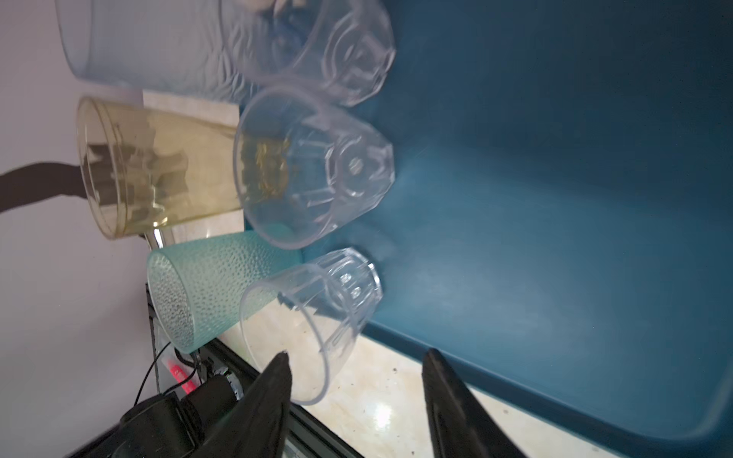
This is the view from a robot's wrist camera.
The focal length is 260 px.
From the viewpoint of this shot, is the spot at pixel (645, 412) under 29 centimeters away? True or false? true
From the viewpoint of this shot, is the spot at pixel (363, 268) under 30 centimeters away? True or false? true
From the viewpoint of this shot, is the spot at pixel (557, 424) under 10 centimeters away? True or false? false
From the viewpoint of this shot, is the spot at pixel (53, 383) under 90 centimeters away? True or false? true
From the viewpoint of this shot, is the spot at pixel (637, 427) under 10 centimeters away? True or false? false
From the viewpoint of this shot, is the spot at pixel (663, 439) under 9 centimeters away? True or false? false
